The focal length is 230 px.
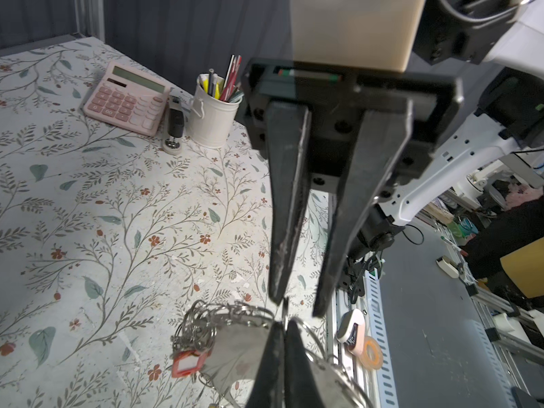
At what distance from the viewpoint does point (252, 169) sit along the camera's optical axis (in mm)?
562

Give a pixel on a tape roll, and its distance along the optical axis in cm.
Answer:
(371, 353), 39.3 cm

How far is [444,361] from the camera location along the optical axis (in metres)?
0.47

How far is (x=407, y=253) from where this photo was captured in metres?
0.65

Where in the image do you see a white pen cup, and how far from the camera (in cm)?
(210,116), 48.1 cm

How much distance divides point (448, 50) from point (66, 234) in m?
0.45

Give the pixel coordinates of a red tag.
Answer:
(186,360)

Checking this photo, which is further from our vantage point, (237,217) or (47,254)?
(237,217)

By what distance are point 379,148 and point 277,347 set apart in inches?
3.23

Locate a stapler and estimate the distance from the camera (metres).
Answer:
(174, 123), 0.446 metres

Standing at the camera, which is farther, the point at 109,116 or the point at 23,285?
the point at 109,116

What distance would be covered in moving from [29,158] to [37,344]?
252 mm

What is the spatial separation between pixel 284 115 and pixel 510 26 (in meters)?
0.21

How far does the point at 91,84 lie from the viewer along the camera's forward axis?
0.49 meters

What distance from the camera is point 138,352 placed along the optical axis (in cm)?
27.6

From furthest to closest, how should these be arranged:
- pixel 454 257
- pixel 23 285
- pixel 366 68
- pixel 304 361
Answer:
pixel 454 257 → pixel 23 285 → pixel 366 68 → pixel 304 361

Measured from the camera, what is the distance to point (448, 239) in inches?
32.29

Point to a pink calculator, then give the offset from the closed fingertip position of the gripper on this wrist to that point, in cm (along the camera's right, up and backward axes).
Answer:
(125, 99), offset (-29.8, 24.9, -38.4)

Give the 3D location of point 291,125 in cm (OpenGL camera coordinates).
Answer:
(1.0, 3.4, -10.8)

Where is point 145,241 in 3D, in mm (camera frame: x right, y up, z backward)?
(-189, -52, -353)

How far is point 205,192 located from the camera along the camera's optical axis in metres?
0.46

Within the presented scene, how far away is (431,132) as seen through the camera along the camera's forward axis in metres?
0.11
